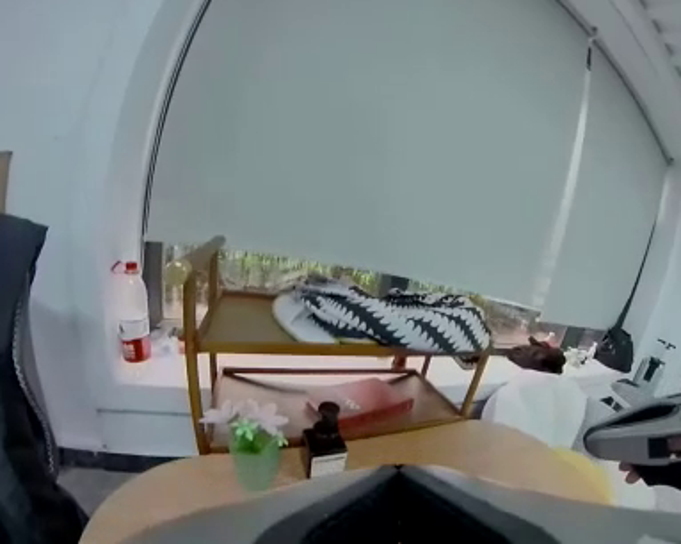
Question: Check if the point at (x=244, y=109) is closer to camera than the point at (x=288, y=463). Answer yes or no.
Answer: no

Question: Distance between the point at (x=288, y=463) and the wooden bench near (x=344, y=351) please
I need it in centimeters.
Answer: approx. 23.1 cm

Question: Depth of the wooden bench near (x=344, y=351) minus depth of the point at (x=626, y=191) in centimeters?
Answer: approx. -83.6 cm

